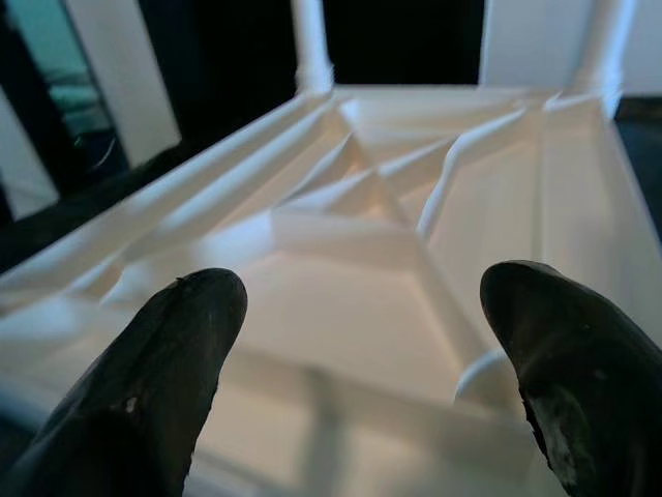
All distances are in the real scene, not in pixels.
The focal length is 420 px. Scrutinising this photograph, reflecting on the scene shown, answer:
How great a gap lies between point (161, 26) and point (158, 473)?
97.1 cm

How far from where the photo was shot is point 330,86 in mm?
529

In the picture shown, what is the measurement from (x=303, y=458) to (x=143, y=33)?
0.912 m

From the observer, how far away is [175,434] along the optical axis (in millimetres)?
68

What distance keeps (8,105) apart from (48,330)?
894mm

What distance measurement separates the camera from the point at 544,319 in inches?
3.06

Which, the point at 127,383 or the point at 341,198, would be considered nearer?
the point at 127,383

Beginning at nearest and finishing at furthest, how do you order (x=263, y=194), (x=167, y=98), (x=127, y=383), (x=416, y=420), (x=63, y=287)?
(x=127, y=383)
(x=416, y=420)
(x=63, y=287)
(x=263, y=194)
(x=167, y=98)

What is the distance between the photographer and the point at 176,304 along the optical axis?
76 millimetres

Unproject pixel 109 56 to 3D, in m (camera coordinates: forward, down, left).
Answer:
(0.866, -0.396, 0.468)

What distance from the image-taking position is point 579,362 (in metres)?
0.066

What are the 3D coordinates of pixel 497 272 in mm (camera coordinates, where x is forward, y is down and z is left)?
(97, 7, -39)

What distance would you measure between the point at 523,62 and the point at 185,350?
0.591 meters

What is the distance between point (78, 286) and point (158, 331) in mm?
198

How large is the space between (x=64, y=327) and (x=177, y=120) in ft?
2.672

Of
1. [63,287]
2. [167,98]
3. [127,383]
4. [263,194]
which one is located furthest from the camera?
[167,98]

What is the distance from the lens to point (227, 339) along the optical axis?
92 mm

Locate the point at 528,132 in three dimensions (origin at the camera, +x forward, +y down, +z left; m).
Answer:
(0.379, -0.103, -0.181)

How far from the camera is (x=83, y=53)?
884mm

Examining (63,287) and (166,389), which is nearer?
(166,389)

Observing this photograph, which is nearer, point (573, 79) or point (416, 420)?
point (416, 420)

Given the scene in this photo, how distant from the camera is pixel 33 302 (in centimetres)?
21.3

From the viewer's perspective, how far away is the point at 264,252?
0.264m
